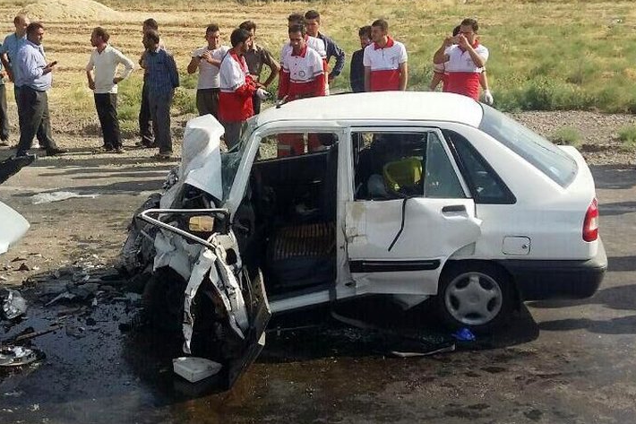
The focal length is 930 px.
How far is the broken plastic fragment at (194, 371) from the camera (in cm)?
598.0
